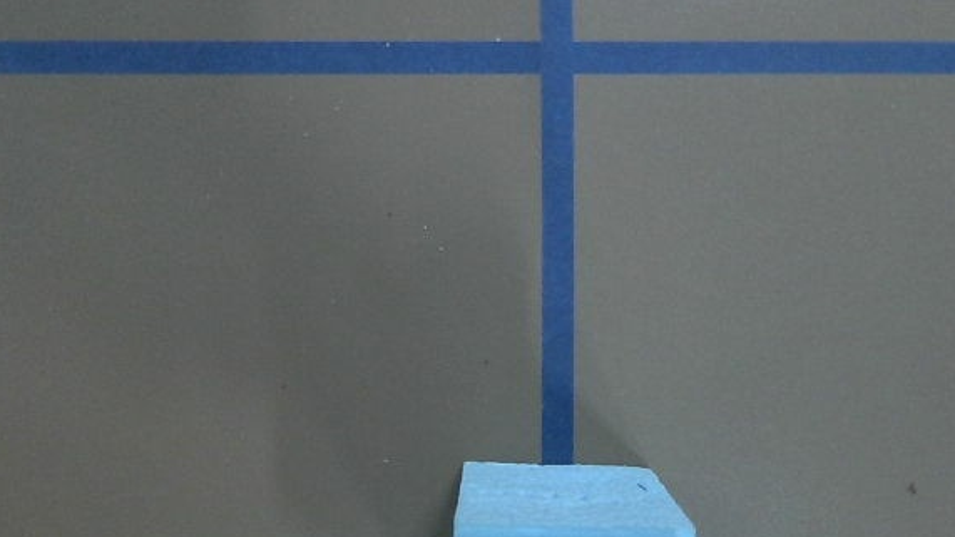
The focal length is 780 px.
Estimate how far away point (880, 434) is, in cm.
24.6
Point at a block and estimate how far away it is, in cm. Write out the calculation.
Position in the image: (510, 504)
Edges: (459, 502), (680, 507)
Span in pixels = √((680 - 459)² + (507 - 502)²) = 221 px
Real span ≈ 6.0 cm
Distance = focal length · real span / span in pixels = 780 · 6.0 / 221 = 21.2 cm
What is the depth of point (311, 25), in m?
0.24
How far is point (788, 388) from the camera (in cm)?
24.5
